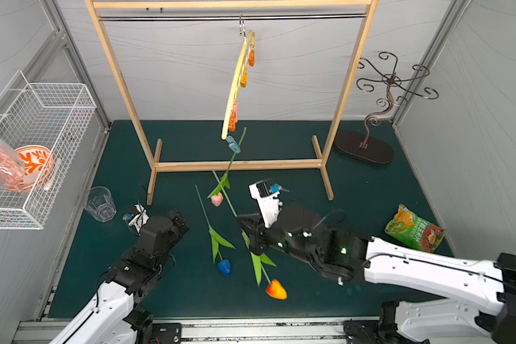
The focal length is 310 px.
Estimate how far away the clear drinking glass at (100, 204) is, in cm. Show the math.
Real size ≈ 11.2 cm
Endpoints: (100, 186), (100, 222)
Apparent size = 222 - 186 = 36 px
Depth = focal length × real size / apparent size = 310 × 11.2 / 36 = 96.4 cm
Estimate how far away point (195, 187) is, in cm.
104.5
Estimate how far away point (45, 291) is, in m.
0.87
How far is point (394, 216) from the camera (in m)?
0.94
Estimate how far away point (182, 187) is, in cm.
104.7
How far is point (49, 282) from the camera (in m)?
0.89
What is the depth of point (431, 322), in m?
0.57
